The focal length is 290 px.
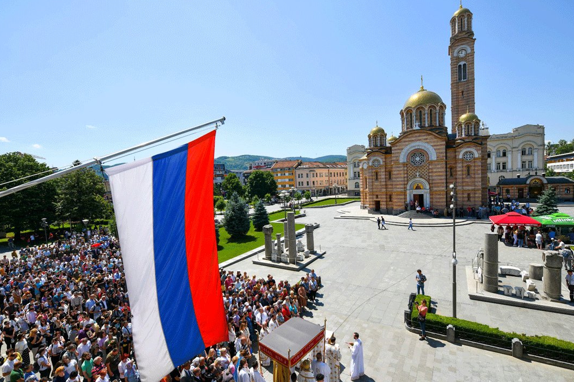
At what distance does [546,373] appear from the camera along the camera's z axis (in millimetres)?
7862

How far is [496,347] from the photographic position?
354 inches

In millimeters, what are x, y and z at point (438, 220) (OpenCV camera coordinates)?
(16790, 3374, 31529)

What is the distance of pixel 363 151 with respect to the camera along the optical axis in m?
70.7

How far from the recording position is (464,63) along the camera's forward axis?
40.7m

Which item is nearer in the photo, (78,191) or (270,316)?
(270,316)

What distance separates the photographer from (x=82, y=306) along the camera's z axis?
486 inches

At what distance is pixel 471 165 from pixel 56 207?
50.6m

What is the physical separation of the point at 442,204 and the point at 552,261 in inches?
959

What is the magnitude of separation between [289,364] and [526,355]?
7.65 m

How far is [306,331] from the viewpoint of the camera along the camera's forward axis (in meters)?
7.66

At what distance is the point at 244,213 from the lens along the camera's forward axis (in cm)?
2978

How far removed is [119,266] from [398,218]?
2913 cm

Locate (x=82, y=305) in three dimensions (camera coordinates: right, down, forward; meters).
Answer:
(-8.80, 4.97, 12.39)

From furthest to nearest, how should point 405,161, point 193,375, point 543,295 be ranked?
point 405,161 → point 543,295 → point 193,375

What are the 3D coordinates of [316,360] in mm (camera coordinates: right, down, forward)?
(756, 4384, 7247)

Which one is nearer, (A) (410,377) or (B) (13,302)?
(A) (410,377)

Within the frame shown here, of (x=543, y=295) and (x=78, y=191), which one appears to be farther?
(x=78, y=191)

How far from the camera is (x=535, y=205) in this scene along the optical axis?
127 ft

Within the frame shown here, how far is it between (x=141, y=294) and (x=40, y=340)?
755 centimetres

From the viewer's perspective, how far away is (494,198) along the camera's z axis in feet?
144

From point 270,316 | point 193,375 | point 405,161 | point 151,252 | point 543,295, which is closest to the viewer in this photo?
point 151,252

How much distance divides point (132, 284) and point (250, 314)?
710cm
